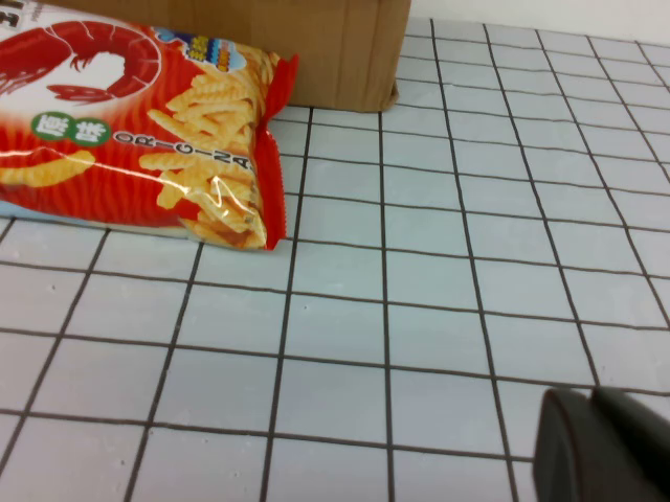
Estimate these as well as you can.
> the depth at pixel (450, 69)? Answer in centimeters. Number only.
51.2
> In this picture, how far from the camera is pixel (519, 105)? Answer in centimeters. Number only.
48.0
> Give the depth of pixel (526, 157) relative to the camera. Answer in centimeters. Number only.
42.8
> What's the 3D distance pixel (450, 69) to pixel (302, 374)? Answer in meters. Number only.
0.327
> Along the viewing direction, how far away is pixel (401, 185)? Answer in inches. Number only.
15.4
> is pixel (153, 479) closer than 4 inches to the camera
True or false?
False
